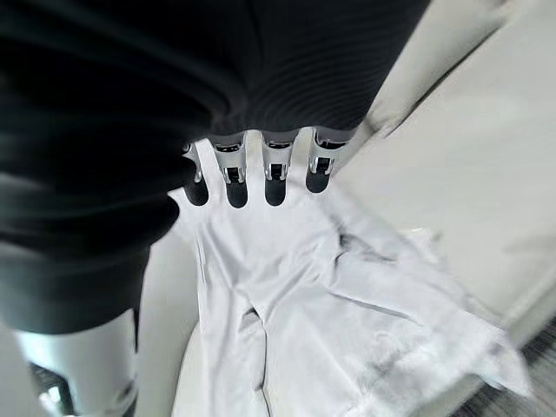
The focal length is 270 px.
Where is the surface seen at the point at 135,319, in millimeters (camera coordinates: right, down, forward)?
(-32, 25, 69)

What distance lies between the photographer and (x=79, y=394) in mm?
61

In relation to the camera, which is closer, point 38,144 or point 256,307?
point 38,144

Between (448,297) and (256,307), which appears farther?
(256,307)

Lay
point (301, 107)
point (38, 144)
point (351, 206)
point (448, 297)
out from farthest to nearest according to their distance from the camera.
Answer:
point (351, 206)
point (448, 297)
point (301, 107)
point (38, 144)

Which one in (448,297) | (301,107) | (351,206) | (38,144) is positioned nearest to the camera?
(38,144)

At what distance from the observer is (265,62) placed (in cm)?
6.4

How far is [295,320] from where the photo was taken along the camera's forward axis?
519 mm

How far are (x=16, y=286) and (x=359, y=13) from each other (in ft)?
0.281

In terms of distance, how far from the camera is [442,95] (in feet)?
2.095

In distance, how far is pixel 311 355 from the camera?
1.514 ft

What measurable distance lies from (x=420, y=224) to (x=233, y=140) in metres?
0.432

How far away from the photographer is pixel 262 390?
0.492 metres

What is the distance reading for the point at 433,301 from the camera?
38.8 centimetres

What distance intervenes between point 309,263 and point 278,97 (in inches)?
19.85

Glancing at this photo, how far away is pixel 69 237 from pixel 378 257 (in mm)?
460

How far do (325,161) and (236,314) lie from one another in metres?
0.544

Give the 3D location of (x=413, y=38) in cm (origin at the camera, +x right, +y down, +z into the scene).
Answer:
(34.0, -41.8, 62.6)

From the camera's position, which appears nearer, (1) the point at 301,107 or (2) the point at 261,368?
(1) the point at 301,107

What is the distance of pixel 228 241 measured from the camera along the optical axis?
2.265 ft

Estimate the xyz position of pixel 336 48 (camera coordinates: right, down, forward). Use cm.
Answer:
(1.7, -4.1, 6.4)

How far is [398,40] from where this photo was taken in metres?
0.067

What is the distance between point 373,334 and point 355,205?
248 mm
